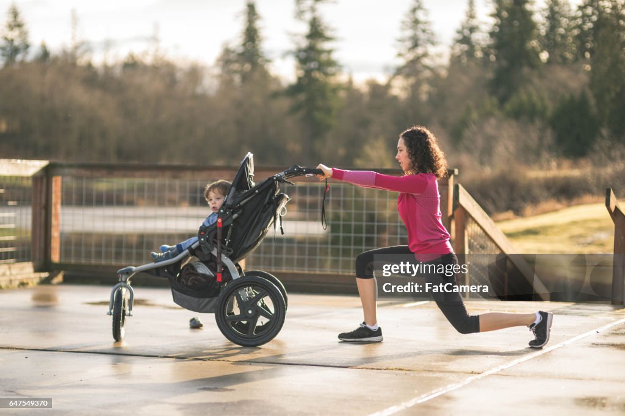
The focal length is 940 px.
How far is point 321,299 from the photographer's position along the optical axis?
10.5 m

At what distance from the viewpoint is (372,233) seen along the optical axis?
12.1 m

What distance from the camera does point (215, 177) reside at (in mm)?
11383

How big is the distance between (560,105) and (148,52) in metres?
36.3

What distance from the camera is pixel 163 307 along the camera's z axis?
9594mm

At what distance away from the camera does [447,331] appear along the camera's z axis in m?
7.95

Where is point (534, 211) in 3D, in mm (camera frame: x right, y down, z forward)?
(6399, 114, 27109)

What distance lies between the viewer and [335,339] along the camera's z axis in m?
7.59

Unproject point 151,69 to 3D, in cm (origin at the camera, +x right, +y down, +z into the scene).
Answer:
(-1219, -1048, 7125)

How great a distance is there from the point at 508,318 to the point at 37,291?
607 cm

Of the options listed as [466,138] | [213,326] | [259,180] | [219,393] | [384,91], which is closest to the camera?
[219,393]

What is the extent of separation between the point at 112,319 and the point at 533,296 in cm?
571

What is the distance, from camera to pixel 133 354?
22.6 ft

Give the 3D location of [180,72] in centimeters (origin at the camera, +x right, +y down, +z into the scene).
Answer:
(-1010, -1033, 7181)

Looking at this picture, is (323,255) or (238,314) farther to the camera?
(323,255)

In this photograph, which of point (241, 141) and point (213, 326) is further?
point (241, 141)

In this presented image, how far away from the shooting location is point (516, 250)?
12.1 meters

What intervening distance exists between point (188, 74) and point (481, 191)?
41731 mm

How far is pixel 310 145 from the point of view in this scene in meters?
77.8

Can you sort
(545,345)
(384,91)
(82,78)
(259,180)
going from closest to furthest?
(545,345), (259,180), (82,78), (384,91)

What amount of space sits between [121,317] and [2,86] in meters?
55.9

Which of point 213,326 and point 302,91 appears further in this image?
point 302,91

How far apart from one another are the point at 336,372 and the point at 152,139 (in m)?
59.5
